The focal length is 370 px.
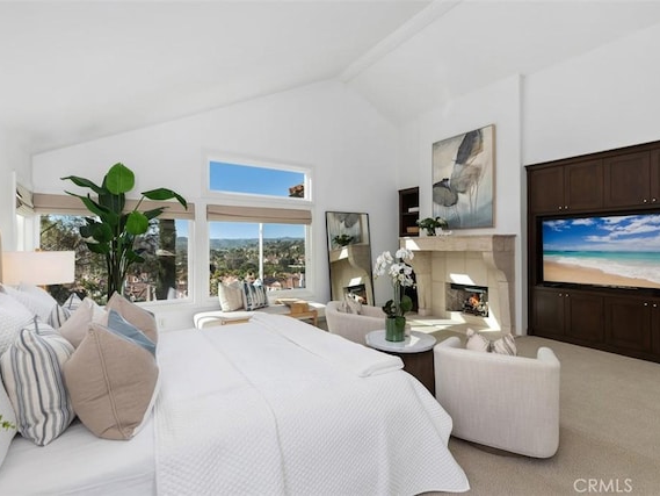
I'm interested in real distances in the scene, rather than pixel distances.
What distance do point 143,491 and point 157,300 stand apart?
12.4ft

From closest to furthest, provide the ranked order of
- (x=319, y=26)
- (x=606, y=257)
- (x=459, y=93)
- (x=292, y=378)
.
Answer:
(x=292, y=378), (x=319, y=26), (x=606, y=257), (x=459, y=93)

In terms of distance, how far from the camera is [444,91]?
5.55 m

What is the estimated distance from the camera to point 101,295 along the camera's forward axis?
4.38 meters

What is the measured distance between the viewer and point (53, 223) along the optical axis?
164 inches

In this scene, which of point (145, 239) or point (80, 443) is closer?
point (80, 443)

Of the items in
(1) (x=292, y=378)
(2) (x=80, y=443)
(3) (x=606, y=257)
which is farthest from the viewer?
(3) (x=606, y=257)

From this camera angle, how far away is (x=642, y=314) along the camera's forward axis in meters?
3.77

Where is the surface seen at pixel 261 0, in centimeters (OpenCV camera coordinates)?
(-43, -158, 239)

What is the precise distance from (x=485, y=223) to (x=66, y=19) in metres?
4.87

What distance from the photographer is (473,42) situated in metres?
4.60

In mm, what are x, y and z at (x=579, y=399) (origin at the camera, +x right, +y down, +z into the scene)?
(1940, 1172, 2851)

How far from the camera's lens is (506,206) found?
494 cm

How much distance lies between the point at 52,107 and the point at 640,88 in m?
5.32

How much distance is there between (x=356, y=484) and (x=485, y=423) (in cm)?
95

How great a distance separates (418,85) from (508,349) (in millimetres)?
4655

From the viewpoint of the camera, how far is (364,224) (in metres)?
6.30

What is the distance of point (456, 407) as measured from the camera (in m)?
2.18

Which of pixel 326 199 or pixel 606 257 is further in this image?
pixel 326 199

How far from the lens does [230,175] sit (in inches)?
205

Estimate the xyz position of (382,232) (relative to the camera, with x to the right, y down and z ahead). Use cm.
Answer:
(93, -27, 658)

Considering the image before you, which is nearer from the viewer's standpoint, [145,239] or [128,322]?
[128,322]

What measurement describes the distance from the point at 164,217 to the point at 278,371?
11.3 ft
